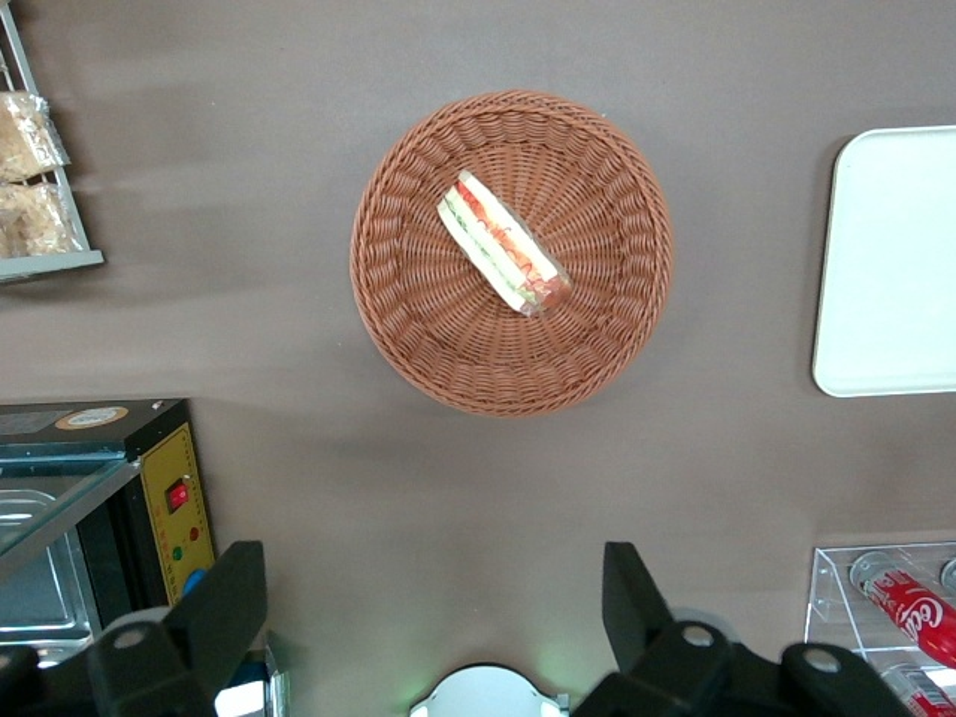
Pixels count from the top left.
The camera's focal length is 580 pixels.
In the picture, does the basket located at [404, 314] sit to the left or to the right of the jaws of the gripper?
Left

Which direction, right or left, takes the gripper farther from the sandwich?
Left

Would the gripper fingertips overshoot the basket located at [404, 314] given a forward move of 8 inches? Answer yes or no.
No

